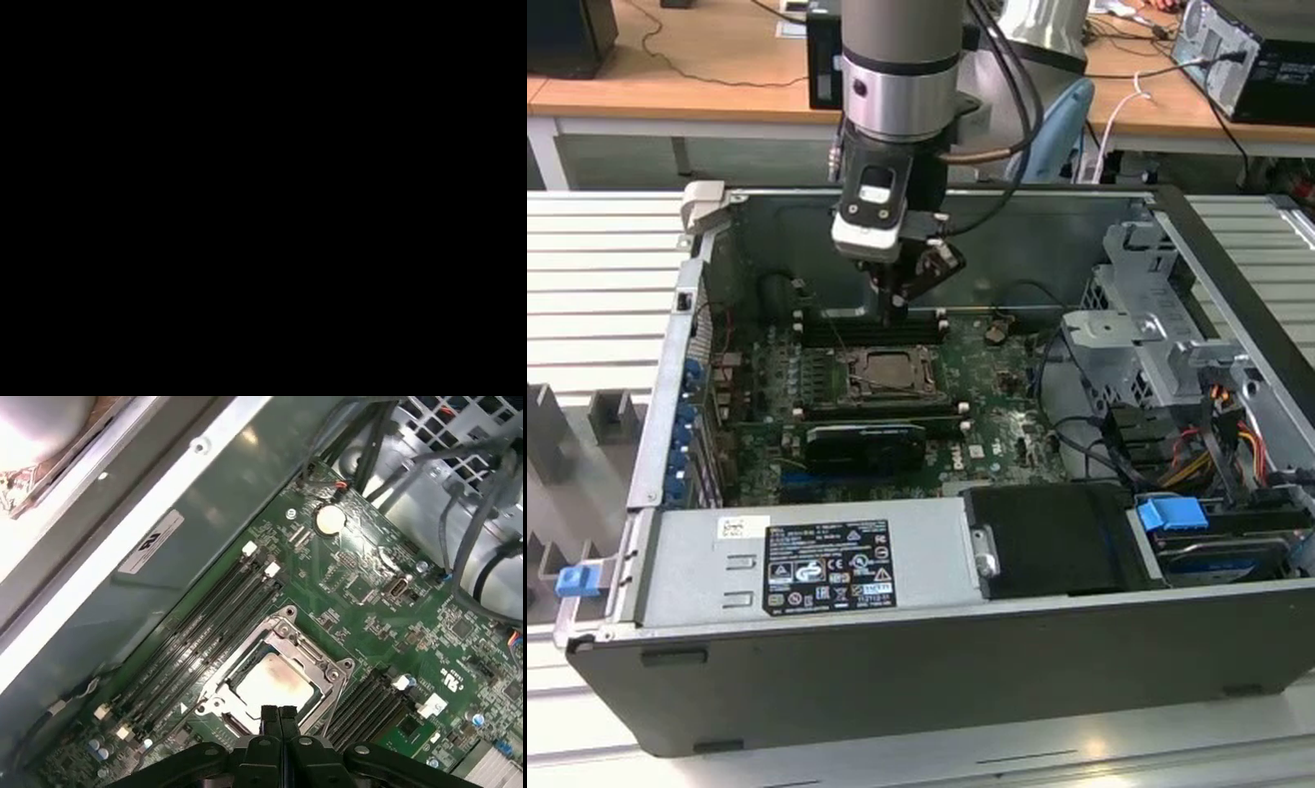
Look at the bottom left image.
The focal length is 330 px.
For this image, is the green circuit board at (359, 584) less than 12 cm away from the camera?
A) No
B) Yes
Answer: A
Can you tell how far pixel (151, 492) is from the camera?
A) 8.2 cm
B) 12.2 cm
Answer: A
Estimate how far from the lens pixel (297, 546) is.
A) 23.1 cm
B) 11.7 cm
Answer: A
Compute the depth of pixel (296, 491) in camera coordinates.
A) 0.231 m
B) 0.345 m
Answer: A
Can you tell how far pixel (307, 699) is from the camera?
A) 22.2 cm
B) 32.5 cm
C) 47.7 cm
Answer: A
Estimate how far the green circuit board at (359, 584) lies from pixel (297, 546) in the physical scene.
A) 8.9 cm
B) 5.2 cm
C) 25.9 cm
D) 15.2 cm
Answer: B
